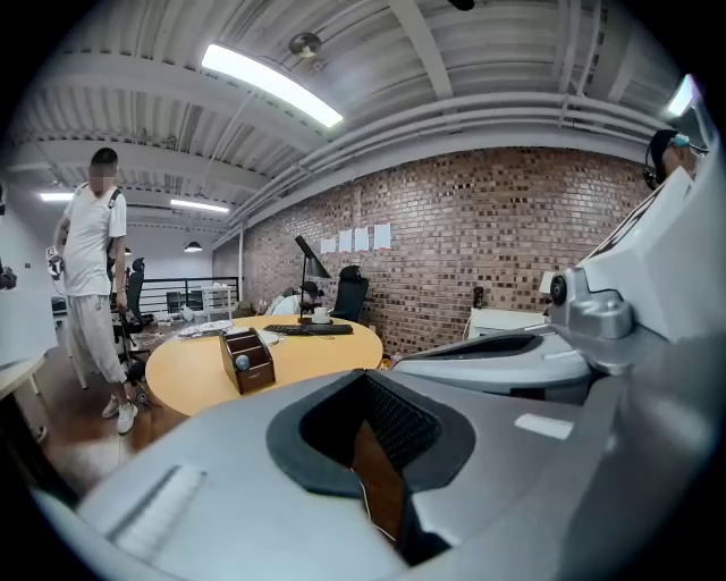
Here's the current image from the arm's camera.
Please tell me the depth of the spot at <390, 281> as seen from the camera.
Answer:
1.99 m
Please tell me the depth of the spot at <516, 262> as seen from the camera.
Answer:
1.27 m
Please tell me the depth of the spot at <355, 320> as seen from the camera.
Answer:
1.70 m
